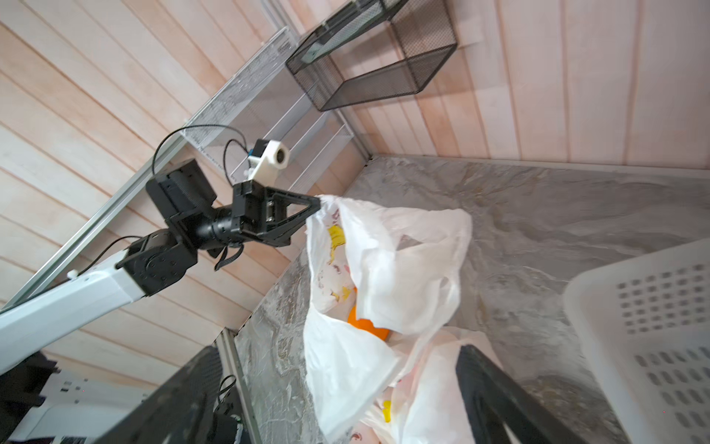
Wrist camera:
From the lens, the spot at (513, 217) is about 43.9 centimeters away.
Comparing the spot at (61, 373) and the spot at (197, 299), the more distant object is the spot at (197, 299).
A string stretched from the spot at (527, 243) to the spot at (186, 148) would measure 74.9 centimeters.
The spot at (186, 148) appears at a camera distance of 61.9 centimeters.
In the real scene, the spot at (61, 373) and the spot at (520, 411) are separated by 53.8 centimeters, point to point.
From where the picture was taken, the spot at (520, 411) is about 6.9 centimeters away.
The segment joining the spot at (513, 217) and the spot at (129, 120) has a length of 82.2 centimeters.
